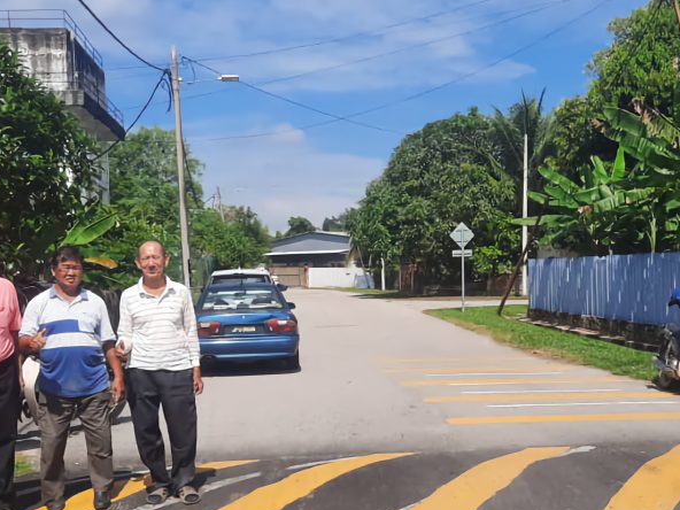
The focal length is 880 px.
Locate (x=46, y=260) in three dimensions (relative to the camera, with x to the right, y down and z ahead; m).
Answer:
(-4.28, 0.08, 12.94)

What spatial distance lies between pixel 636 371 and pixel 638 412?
3942 mm

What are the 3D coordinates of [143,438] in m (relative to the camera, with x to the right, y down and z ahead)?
(-1.37, 1.27, 6.08)

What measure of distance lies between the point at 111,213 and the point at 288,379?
12.1 feet

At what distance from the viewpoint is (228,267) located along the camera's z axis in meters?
57.0

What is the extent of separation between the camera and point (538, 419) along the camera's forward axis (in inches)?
370

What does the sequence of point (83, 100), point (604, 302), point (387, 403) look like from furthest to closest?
point (83, 100) > point (604, 302) > point (387, 403)

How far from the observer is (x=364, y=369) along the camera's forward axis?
14447 millimetres

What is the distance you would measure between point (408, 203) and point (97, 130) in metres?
19.1

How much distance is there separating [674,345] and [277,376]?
5910 millimetres

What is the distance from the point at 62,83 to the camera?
33403 mm

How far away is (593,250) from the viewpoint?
88.8 feet

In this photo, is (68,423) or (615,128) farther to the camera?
(615,128)

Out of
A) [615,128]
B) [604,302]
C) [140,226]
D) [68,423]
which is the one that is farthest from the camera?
[140,226]

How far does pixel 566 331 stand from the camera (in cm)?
2171

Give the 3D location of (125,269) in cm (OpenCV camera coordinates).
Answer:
(-398, 27, 1645)

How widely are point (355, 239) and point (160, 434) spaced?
56.6m

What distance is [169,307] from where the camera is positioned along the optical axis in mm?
6152

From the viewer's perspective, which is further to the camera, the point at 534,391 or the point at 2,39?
the point at 2,39

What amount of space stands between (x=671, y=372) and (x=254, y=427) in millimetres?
5406

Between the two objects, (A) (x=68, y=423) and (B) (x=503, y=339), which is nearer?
(A) (x=68, y=423)

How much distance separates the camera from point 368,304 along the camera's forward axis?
39.2 meters

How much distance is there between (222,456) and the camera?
777 centimetres
